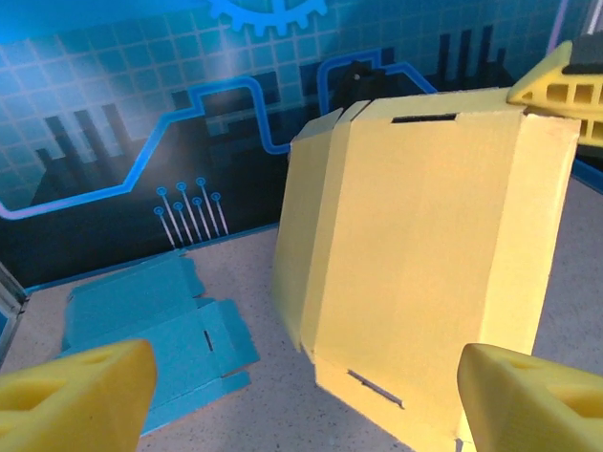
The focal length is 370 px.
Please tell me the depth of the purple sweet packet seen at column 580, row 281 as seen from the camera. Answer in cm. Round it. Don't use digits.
Not found
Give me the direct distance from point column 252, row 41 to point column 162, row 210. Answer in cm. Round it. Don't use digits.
Thirty-five centimetres
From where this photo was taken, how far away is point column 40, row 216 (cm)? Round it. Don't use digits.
Sixty-five centimetres
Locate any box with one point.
column 425, row 265
